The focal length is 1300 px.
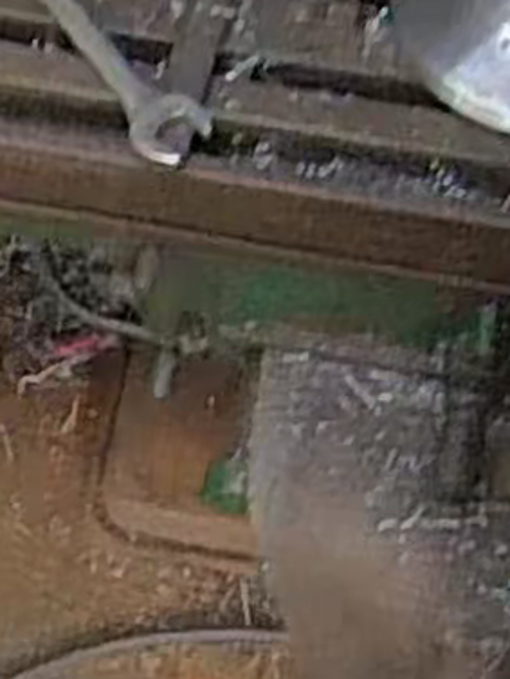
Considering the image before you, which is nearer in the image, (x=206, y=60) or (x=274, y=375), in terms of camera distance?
(x=206, y=60)

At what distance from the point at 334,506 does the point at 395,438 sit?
5.5 cm

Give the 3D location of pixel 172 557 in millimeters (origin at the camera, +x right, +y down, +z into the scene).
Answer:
(-98, 259, 1526)

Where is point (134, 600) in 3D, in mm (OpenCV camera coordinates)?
(-142, 307, 1505)

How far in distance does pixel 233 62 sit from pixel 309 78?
41 mm

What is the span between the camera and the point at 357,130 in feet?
2.179

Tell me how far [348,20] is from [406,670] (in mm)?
361

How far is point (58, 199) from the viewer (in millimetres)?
672

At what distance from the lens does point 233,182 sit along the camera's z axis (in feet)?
2.123

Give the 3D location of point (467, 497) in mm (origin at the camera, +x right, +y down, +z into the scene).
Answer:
(122, 92, 754)

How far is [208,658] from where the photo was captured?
4.845ft

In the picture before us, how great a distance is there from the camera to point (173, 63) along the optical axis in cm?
67.4

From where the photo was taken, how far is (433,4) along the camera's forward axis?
68.4 centimetres

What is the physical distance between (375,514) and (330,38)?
267mm

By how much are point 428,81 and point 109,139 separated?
16.7 cm

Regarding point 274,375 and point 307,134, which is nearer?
point 307,134

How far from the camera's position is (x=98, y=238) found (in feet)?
2.325

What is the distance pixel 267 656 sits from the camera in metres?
1.471

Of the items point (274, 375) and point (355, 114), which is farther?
point (274, 375)

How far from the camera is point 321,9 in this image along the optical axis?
0.691 metres

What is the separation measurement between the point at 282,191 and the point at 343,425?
18.4 centimetres
